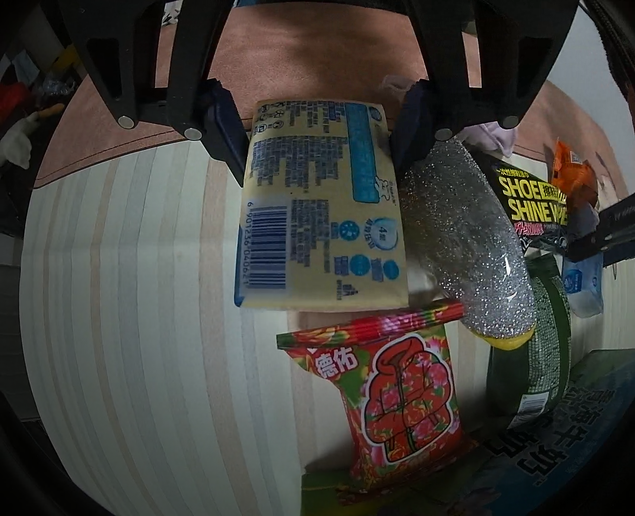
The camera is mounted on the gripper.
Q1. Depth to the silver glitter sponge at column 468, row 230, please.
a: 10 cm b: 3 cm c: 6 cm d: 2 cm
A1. a

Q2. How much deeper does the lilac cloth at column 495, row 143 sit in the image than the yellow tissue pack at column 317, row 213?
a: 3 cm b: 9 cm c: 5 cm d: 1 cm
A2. c

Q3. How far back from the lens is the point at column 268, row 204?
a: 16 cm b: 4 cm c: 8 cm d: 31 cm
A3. c

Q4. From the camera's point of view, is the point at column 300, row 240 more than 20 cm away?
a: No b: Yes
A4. a

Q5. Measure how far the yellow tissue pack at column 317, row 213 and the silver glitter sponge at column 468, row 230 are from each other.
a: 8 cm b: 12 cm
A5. a

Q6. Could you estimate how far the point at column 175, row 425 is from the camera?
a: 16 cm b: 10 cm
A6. b

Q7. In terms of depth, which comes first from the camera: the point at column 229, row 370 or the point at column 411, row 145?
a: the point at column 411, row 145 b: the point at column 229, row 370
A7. a

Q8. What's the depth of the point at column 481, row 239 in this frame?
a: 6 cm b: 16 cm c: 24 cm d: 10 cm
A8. d

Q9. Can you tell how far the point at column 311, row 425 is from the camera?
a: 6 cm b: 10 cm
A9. b

